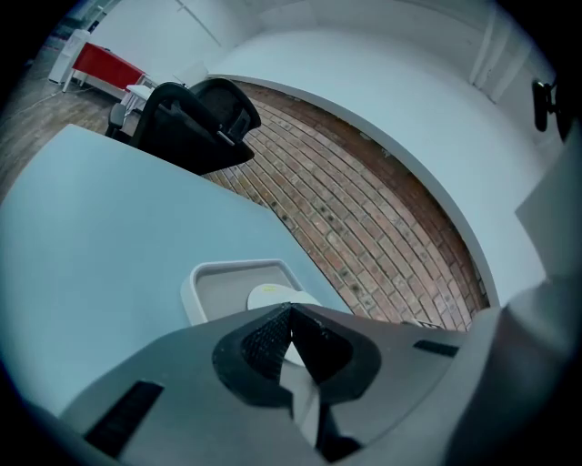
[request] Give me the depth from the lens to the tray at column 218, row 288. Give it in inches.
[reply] 6.0in
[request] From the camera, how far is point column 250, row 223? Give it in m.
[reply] 0.414m
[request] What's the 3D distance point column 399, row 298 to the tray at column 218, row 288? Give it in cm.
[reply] 77.7cm
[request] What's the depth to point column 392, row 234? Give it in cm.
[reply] 57.9cm
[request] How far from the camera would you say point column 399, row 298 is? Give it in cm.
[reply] 53.7cm
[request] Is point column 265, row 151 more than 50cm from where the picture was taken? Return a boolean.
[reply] true
